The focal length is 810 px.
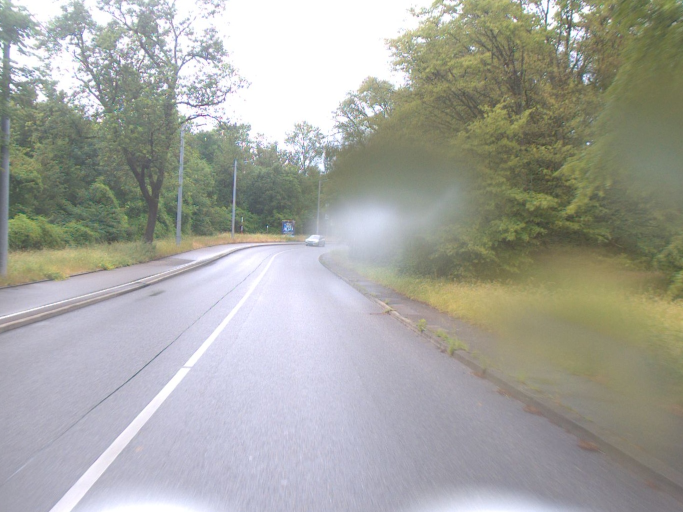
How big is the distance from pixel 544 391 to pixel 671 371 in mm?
1559

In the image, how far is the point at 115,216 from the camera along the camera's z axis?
57.5 meters

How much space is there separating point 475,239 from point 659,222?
6.54 metres

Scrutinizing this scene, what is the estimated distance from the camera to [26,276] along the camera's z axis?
954 inches

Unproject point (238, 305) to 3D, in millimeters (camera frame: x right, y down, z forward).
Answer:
(-2704, 1255, 21226)

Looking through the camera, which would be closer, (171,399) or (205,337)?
(171,399)

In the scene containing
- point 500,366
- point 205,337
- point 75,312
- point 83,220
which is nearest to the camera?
point 500,366

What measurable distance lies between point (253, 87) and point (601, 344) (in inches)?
1492

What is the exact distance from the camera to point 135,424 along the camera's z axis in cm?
703

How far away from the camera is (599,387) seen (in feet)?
31.3

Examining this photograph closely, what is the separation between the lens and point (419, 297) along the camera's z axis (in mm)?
25147

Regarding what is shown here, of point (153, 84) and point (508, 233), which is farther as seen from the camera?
point (153, 84)

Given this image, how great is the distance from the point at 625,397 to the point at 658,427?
5.22ft

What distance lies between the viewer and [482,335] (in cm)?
1483

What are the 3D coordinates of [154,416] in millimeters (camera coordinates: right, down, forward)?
(-1757, 1440, 7549)

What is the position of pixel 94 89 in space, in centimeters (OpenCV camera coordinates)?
(-1307, -839, 4224)

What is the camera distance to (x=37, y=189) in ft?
172

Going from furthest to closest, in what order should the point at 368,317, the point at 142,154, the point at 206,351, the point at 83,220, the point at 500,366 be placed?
1. the point at 83,220
2. the point at 142,154
3. the point at 368,317
4. the point at 206,351
5. the point at 500,366

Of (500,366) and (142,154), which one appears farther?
(142,154)

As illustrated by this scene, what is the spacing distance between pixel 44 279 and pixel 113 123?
18.1 meters

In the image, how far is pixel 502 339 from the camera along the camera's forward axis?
14202 mm

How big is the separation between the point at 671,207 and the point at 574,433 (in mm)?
20398

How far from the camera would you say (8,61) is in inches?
812
